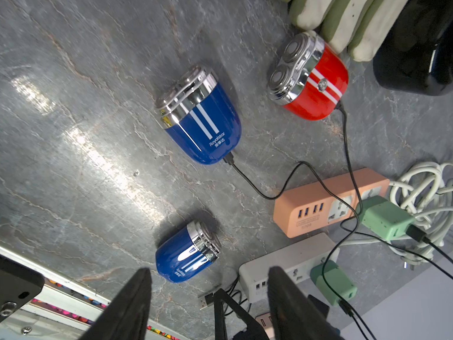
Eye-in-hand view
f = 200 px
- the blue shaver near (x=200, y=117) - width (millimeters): 68
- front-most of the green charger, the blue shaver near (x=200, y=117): blue shaver
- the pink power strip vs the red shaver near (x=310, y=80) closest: red shaver
